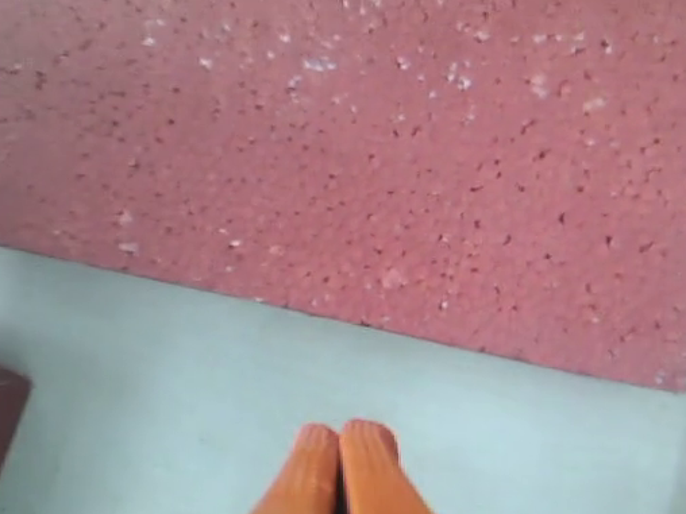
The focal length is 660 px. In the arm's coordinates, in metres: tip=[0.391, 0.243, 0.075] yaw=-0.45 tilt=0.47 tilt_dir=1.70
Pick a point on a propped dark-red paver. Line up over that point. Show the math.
Propped dark-red paver: pixel (496, 176)
Spot straight below the gripper: (415, 408)
Offset right in the image ≈ 0.025 m
Offset up in the image ≈ 0.063 m
Image right, in the arm's axes = (cos(yaw), sin(yaw)) = (cos(-0.45), sin(-0.45)) = (0.900, -0.435)
Image up, in the arm's axes = (-sin(yaw), cos(yaw)) = (0.435, 0.900)
Move = offset right * image right + offset up * image up = 0.025 * (0.900, -0.435) + 0.063 * (0.435, 0.900) = (0.050, 0.046) m
Goal = tip + move = (0.391, 0.243) + (0.050, 0.046) = (0.441, 0.289) m
Distance to move = sqrt(0.050^2 + 0.046^2) = 0.068 m
Lined up to begin with (within 0.02 m)? 0.068 >= 0.02, so no
